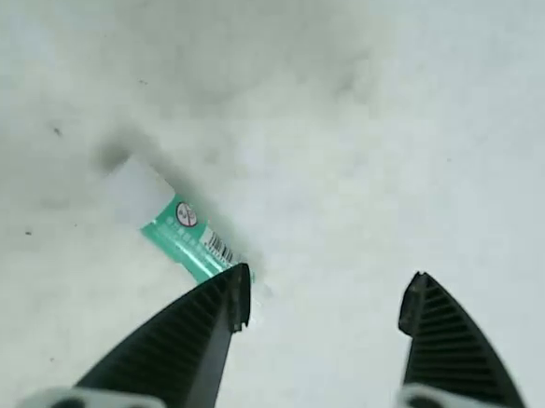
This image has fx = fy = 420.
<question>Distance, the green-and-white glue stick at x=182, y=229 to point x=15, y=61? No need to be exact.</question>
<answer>Roughly 8 cm.</answer>
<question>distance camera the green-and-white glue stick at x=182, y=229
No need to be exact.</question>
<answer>Roughly 16 cm.</answer>
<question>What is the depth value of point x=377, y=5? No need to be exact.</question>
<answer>Roughly 17 cm.</answer>
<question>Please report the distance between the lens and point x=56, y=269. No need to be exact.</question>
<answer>Roughly 17 cm.</answer>
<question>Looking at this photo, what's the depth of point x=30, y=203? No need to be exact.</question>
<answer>Roughly 16 cm.</answer>
